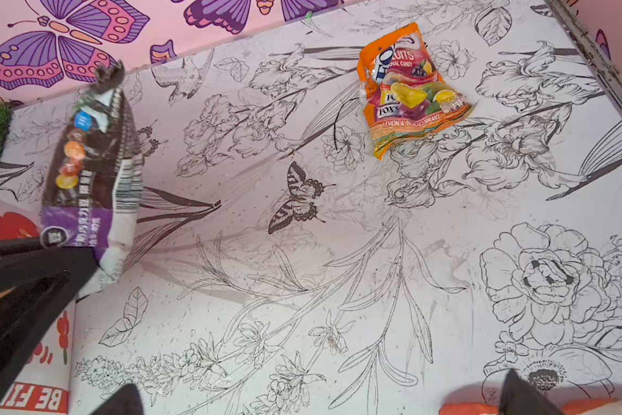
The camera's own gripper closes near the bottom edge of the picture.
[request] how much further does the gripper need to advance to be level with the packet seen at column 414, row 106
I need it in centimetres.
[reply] 34.7
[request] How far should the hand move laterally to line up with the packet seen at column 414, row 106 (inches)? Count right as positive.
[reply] 4.0
